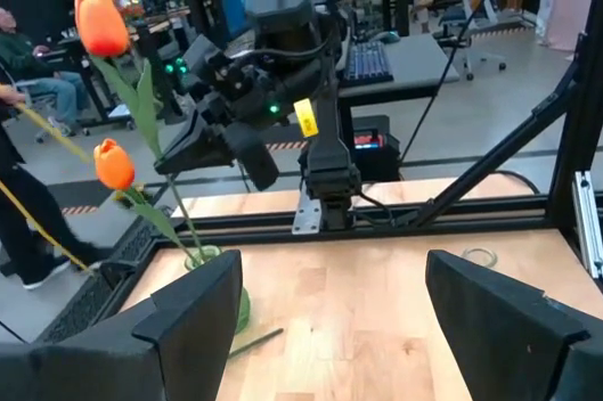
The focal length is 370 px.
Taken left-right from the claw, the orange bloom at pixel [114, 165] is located 182 mm left.
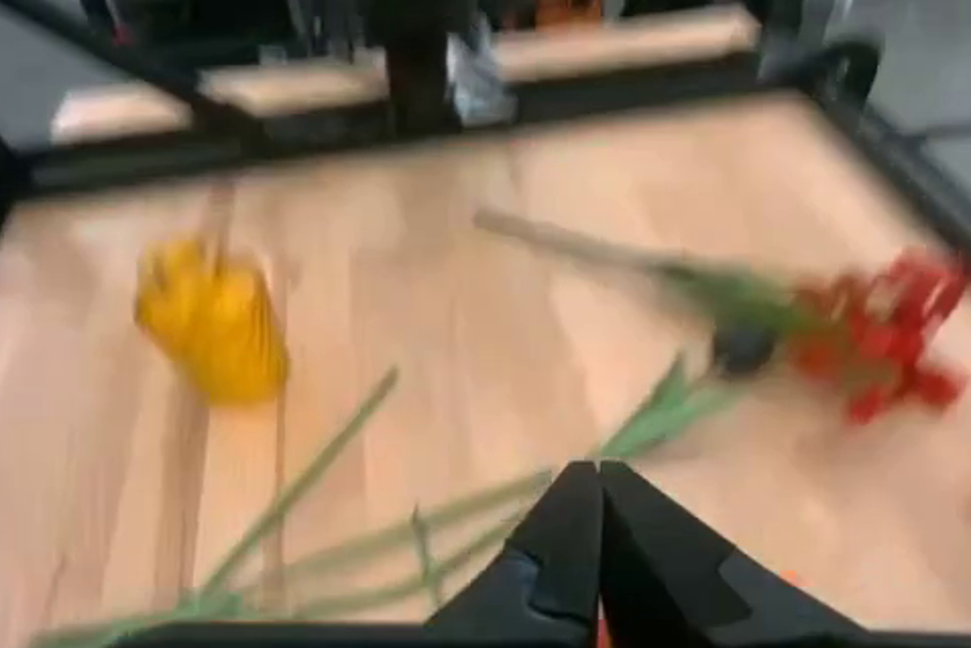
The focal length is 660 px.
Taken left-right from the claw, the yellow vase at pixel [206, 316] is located 195 mm left.
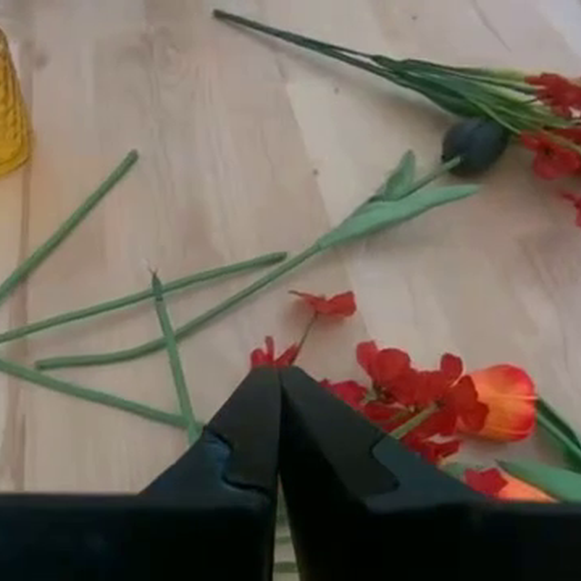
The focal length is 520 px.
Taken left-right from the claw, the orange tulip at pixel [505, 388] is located 117 mm right.
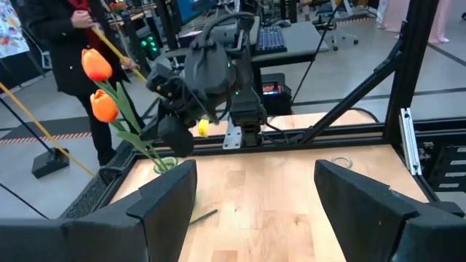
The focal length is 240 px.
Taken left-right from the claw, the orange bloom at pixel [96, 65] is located 211 mm left.
